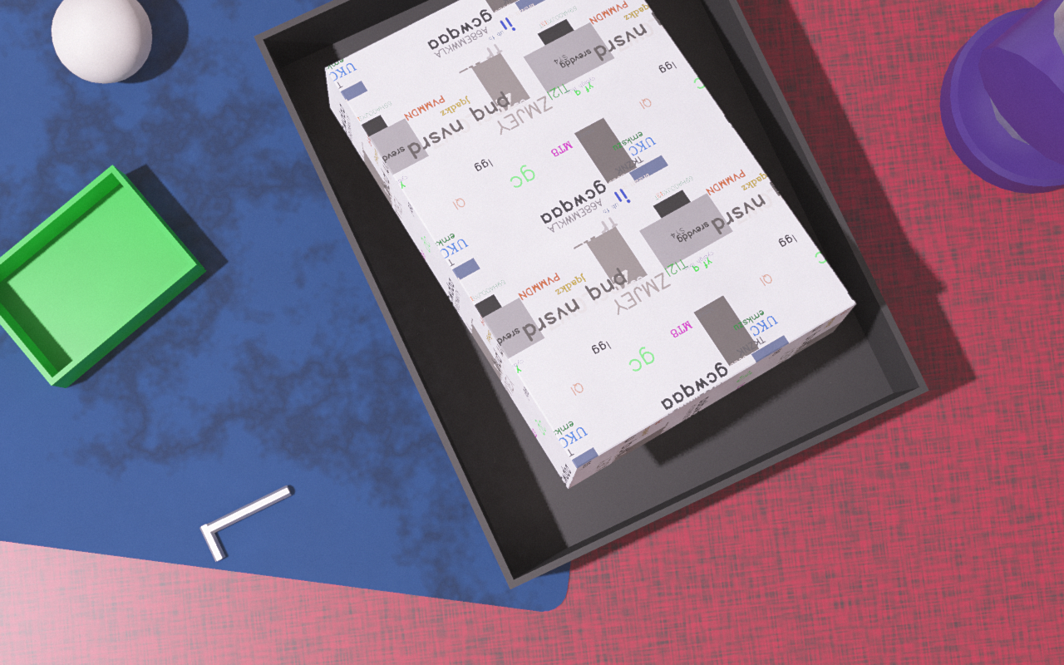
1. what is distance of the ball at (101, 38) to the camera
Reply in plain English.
In this image, the depth of the ball at (101, 38) is roughly 103.2 centimetres.
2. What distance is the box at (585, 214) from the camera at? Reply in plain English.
From the viewpoint of this photo, the box at (585, 214) is 95.5 centimetres away.
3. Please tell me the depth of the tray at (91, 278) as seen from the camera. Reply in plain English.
The distance between the lens and the tray at (91, 278) is 107.9 centimetres.
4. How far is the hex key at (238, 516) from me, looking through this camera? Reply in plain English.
The hex key at (238, 516) appears at a camera distance of 106.0 centimetres.
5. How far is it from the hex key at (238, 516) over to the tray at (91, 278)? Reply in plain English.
Measured in 3D, the distance from the hex key at (238, 516) to the tray at (91, 278) is 19.7 centimetres.
